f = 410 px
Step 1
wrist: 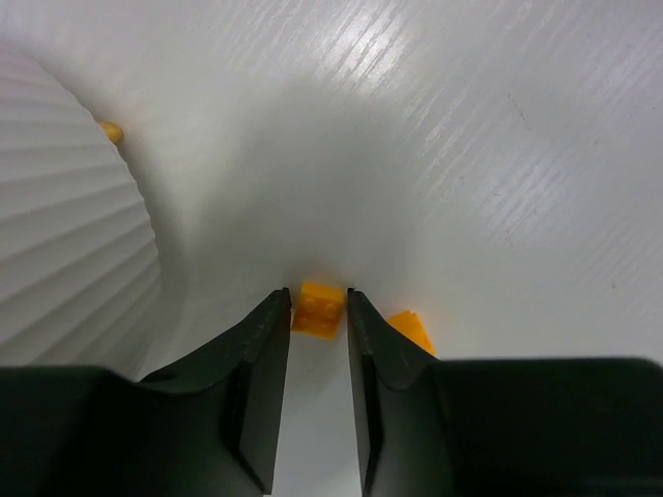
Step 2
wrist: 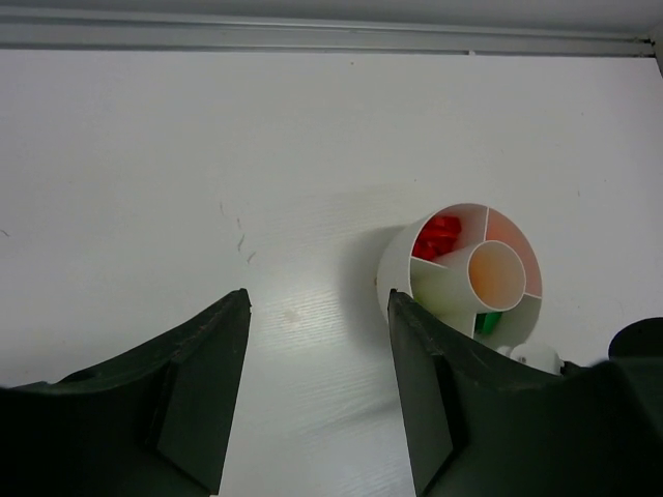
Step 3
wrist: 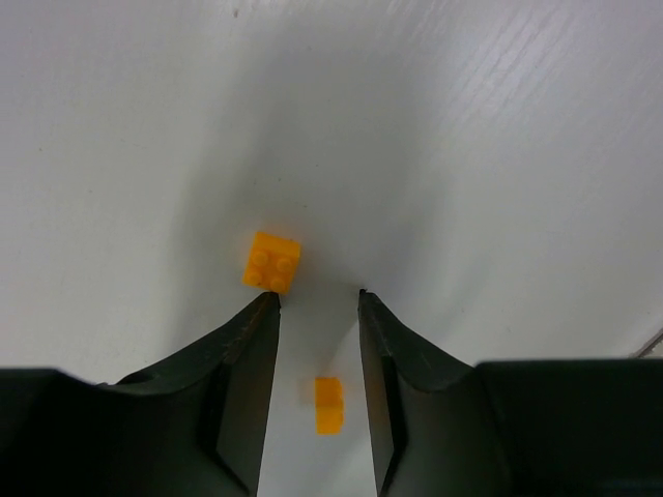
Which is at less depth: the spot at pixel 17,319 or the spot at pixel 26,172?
the spot at pixel 26,172
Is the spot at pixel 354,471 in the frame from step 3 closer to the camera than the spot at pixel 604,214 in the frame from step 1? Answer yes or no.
no
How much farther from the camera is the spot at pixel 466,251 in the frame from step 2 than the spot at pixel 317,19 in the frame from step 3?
10.0 in
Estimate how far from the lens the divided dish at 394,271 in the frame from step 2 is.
14.9 in
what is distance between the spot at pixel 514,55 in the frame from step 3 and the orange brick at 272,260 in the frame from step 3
3.8 in
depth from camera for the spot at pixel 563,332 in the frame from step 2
20.1 in
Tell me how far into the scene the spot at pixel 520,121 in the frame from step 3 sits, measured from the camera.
4.9 in
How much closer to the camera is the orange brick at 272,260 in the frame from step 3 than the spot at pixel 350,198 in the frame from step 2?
12.5 in
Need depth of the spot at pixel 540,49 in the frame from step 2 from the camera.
23.8 in
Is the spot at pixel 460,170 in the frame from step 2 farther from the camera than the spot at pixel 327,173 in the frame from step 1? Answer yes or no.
yes
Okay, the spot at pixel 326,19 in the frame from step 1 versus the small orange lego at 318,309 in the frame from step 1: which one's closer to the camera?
the spot at pixel 326,19 in the frame from step 1
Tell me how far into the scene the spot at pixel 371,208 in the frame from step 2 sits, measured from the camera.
18.1 in
